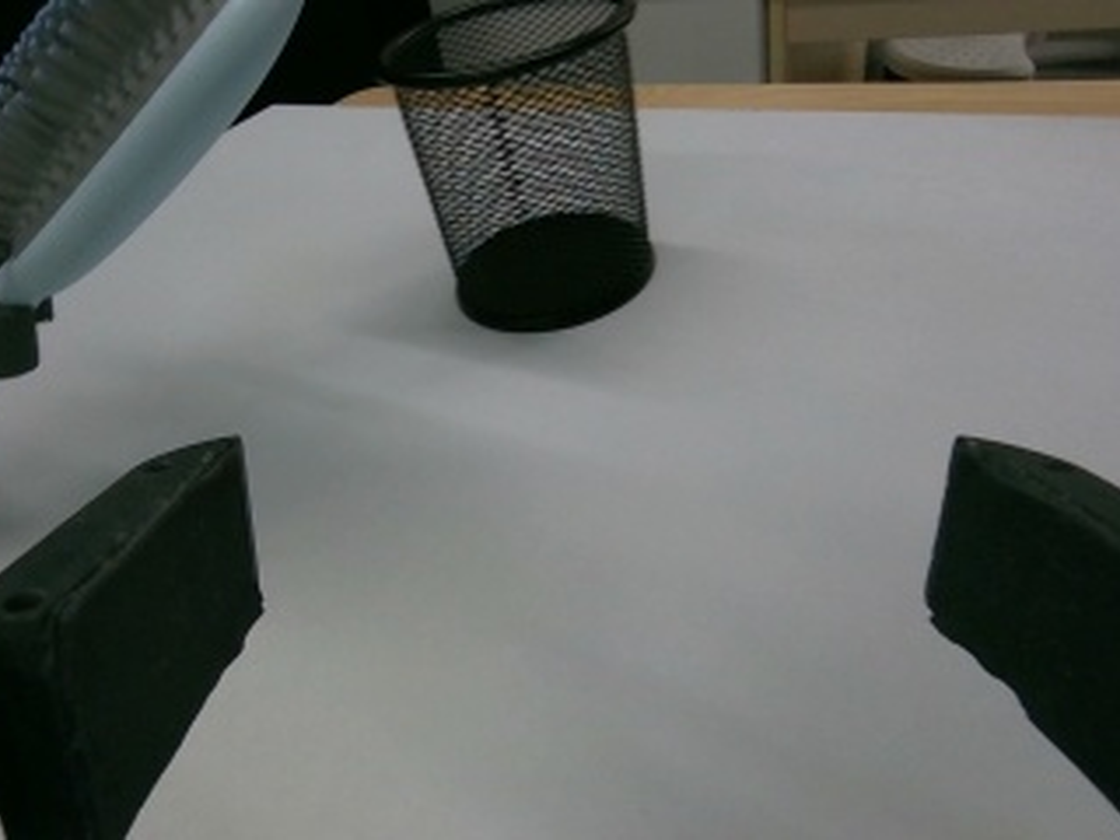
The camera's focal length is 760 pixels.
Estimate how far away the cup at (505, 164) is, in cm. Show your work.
True size ~ 7.5 cm
Endpoints: (421, 171), (637, 155)
Size in the image = sqrt((637 - 421)**2 + (171 - 155)**2) = 217 px
Depth = focal length * true size / size in the image = 760 * 7.5 / 217 = 26.3 cm
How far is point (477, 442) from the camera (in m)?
0.246
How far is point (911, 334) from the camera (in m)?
0.241
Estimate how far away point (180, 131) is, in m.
0.187
